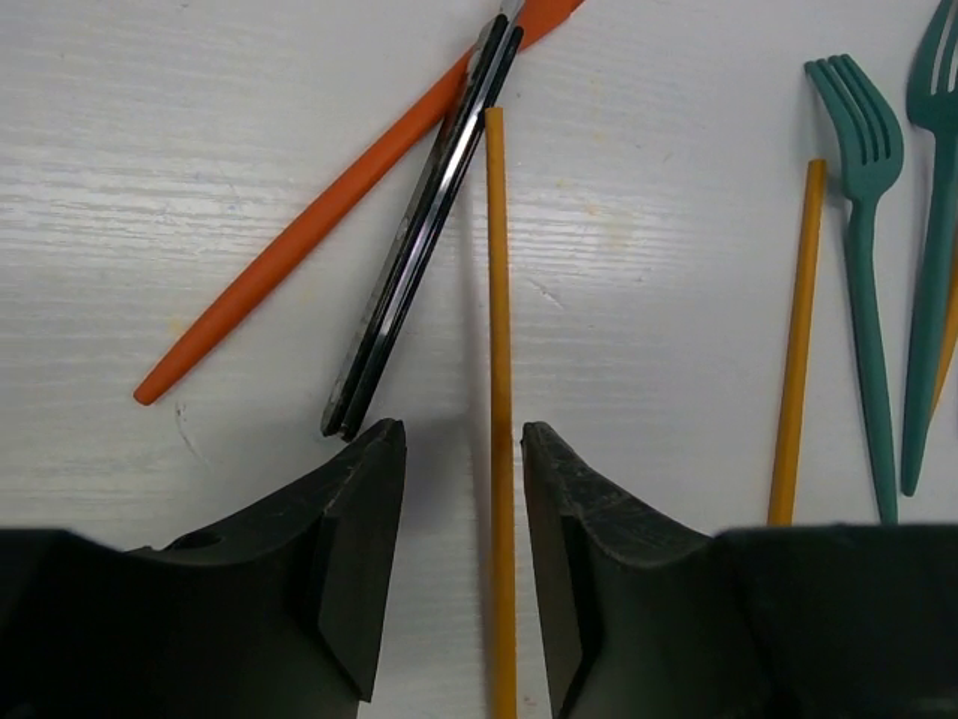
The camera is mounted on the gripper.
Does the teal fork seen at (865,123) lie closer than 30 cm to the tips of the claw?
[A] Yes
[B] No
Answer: [A] Yes
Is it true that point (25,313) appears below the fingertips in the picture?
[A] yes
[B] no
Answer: [B] no
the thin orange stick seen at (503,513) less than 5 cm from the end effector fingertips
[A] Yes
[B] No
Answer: [A] Yes
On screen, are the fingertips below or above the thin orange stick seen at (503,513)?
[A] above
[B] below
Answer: [A] above
